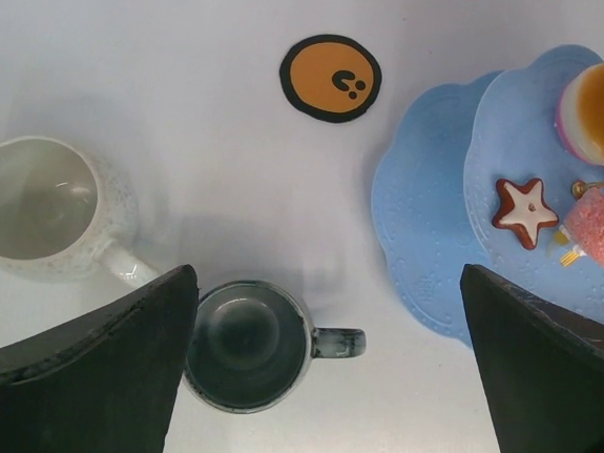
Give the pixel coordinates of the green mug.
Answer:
(250,345)

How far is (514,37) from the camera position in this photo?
0.43m

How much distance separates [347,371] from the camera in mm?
369

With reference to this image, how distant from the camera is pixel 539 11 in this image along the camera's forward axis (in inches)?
17.30

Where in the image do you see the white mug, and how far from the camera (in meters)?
[45,200], 0.338 meters

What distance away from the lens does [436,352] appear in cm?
38.3

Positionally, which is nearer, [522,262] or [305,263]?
[522,262]

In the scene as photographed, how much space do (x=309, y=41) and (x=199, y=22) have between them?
0.310 ft

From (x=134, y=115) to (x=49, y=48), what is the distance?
82 millimetres

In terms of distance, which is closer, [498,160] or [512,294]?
[512,294]

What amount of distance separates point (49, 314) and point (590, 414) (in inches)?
14.13

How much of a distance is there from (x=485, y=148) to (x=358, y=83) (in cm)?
14.8

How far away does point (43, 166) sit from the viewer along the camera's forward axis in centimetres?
30.9

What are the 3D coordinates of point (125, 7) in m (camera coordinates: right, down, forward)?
(-0.144, -0.180, 0.377)

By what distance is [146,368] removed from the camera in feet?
0.36

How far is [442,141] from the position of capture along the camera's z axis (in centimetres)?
39.2

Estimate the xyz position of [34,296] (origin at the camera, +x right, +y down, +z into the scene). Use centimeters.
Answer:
(-19.6, 5.2, 34.4)

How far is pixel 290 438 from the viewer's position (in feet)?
1.17

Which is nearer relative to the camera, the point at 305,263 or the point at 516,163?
the point at 516,163
